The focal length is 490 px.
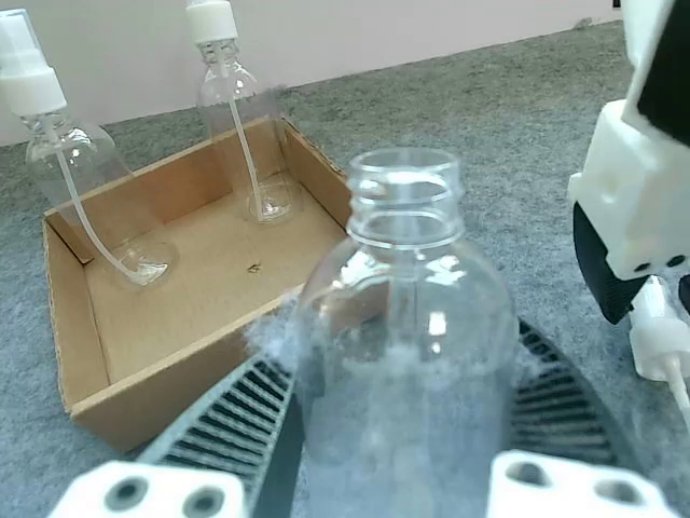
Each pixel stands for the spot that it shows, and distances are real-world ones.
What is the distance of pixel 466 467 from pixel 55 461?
201mm

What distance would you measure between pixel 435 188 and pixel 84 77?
16.45 inches

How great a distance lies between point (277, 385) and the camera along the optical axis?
0.109 m

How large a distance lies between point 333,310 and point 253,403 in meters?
0.026

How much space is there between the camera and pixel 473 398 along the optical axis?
10.0cm

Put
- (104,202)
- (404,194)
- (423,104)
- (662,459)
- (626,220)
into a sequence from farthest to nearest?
1. (423,104)
2. (104,202)
3. (662,459)
4. (626,220)
5. (404,194)

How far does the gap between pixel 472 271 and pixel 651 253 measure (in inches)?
3.03

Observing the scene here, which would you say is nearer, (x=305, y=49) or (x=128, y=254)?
(x=128, y=254)

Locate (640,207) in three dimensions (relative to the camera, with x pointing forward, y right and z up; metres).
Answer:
(0.133, 0.081, 0.014)

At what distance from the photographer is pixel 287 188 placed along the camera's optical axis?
0.312 m

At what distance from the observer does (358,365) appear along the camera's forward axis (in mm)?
102

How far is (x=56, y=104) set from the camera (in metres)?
0.215

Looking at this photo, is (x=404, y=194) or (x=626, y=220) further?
(x=626, y=220)

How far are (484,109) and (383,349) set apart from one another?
0.979 feet

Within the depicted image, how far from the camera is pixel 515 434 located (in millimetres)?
93

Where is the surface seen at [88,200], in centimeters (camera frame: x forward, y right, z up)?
(24.6, -12.9, 3.0)

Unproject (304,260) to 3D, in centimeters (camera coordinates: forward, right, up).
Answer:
(27.7, -2.3, 0.0)

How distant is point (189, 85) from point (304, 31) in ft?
0.362

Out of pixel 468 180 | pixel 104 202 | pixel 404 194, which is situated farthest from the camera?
pixel 468 180

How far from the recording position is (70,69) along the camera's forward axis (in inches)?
15.97

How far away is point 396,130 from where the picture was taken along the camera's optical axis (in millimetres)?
356

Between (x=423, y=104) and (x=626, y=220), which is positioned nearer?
(x=626, y=220)

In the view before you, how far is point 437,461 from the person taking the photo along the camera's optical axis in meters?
0.103
